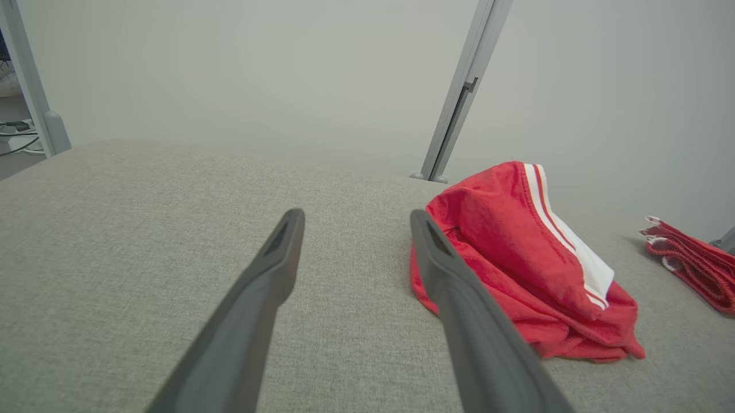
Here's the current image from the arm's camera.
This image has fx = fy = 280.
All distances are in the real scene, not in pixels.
Say how far point (669,275) is from point (595,332).
=> Best guess: 26.0 cm.
Estimate the distance between the camera and point (627,119).
=> Maybe 67.2 cm.
Length of the straight line joining point (444,70) and point (627,119)?
=> 48.9 cm
Is point (669,275) in front of point (630,121), as seen from the camera? Reply YES or NO.
=> YES
is the camera less than 9.2 cm away from point (561,302)
Reply YES or NO.
=> NO
quick q: point (444,70) under 40 cm from the cam? Reply YES or NO.
=> NO
What's the z-distance of point (521,283) from the camera?
=> 22.5 cm or so.
